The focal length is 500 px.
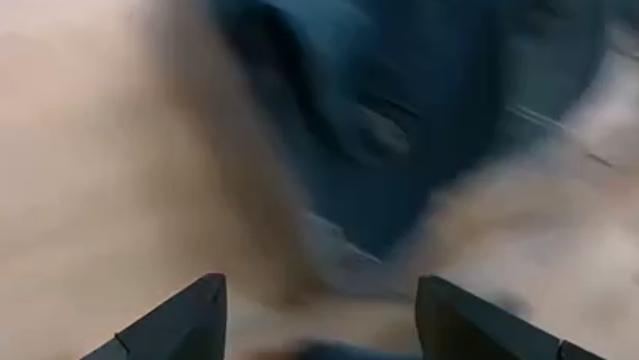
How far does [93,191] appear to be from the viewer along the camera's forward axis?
0.266 m

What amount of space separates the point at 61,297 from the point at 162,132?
11.0cm

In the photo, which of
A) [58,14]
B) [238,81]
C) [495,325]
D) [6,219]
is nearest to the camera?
[495,325]

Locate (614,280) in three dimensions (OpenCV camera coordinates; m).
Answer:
(0.264, 0.091, 0.461)

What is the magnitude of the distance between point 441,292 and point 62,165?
0.767ft

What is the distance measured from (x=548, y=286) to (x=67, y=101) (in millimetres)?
379

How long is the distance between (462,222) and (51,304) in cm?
29.0

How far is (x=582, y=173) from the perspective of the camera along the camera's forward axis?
1.614 ft

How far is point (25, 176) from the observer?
0.251 metres

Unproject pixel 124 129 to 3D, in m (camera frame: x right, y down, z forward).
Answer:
(-0.113, -0.029, 0.286)

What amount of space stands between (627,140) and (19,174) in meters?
0.570

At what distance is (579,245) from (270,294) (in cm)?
30.1

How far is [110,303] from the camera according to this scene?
9.86 inches

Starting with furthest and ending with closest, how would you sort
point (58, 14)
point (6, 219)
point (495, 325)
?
point (58, 14) → point (6, 219) → point (495, 325)

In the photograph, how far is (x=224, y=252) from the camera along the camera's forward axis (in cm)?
29.0

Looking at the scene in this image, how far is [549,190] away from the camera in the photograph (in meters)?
0.458

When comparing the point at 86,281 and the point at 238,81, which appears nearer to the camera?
the point at 86,281

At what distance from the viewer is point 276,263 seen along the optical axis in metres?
0.305

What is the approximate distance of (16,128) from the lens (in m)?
0.257

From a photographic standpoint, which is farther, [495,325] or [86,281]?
[86,281]

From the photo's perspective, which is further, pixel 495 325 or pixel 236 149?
pixel 236 149

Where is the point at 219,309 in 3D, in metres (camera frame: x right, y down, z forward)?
(-0.019, 0.024, 0.091)

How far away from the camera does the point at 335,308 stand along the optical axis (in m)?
0.315
